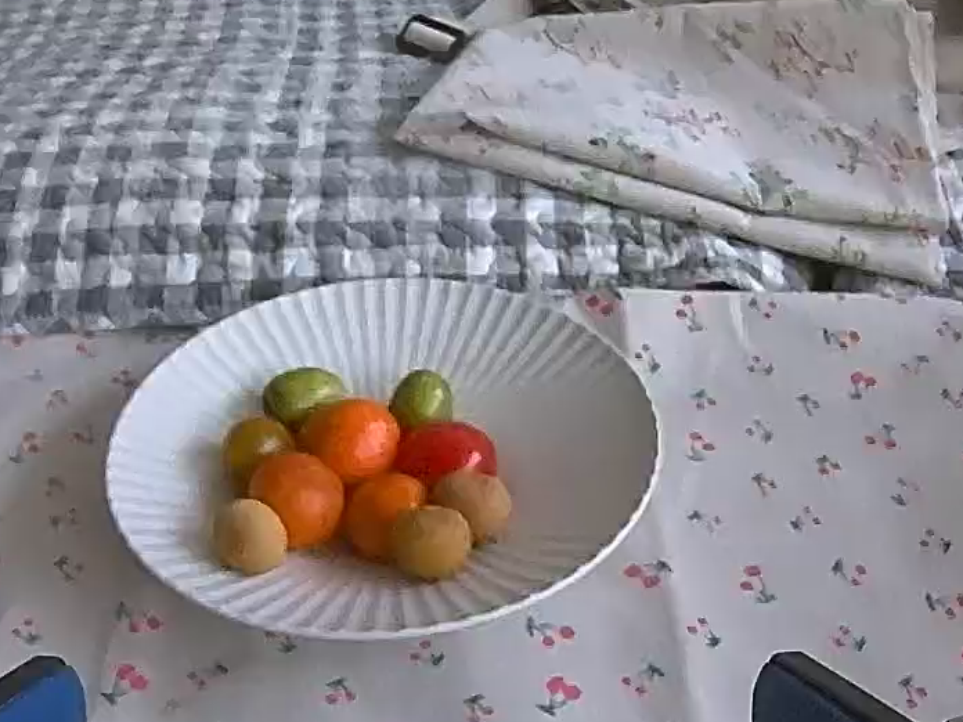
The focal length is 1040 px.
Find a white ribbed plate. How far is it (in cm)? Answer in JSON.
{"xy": [569, 417], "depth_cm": 42.2}
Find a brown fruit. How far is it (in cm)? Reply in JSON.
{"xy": [469, 493], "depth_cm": 37.3}
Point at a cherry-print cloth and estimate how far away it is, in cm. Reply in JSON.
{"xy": [884, 493], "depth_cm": 39.8}
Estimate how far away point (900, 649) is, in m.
0.341
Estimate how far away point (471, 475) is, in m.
0.378
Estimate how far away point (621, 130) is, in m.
0.542
